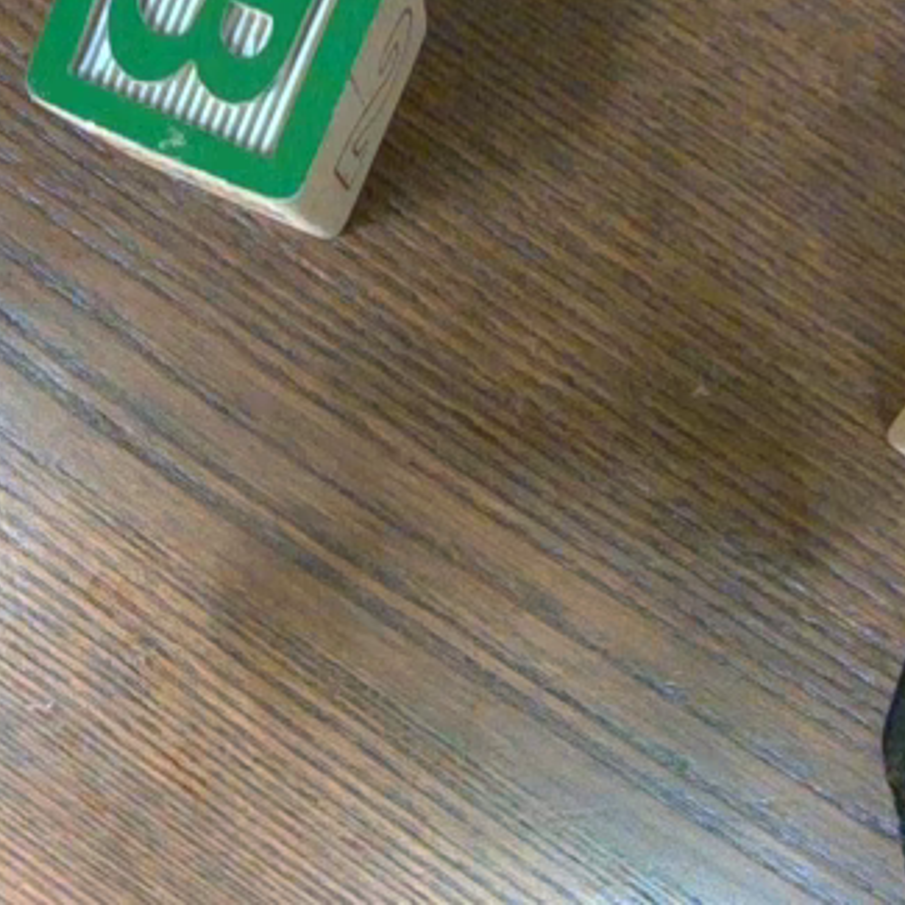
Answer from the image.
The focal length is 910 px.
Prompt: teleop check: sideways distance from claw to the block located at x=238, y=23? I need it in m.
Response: Left: 0.014m

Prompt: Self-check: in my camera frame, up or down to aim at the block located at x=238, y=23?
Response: Up

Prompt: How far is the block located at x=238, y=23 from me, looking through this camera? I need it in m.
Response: 0.092m

